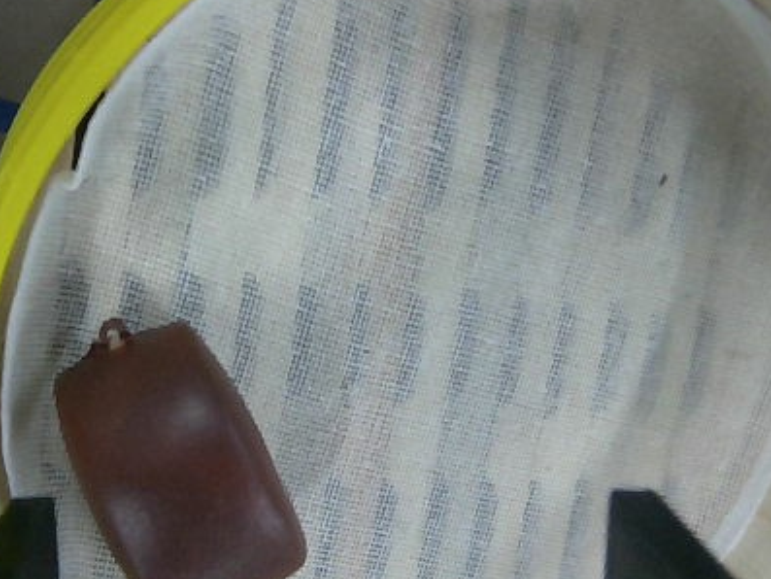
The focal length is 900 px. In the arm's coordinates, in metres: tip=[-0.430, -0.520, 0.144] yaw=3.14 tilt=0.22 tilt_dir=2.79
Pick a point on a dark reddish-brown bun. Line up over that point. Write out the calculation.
Dark reddish-brown bun: at (177, 469)
Going straight down, the gripper lands at: (256, 387)
Gap right in the picture ≈ -0.023 m
Gap up in the picture ≈ -0.001 m
Picture right, in the arm's axes = (cos(yaw), sin(yaw)) = (cos(3.14), sin(3.14)) = (-1.000, 0.002)
Picture up, in the arm's axes = (-sin(yaw), cos(yaw)) = (-0.002, -1.000)
Move = gap right · picture right + gap up · picture up = -0.023 · (-1.000, 0.002) + (-0.001) · (-0.002, -1.000) = (0.023, 0.001) m
Goal = tip + move = (-0.430, -0.520) + (0.023, 0.001) = (-0.407, -0.519) m
Distance to move = √(0.023² + 0.001²) = 0.023 m
Lined up to begin with (within 0.02 m)? 0.023 ≥ 0.02, so no
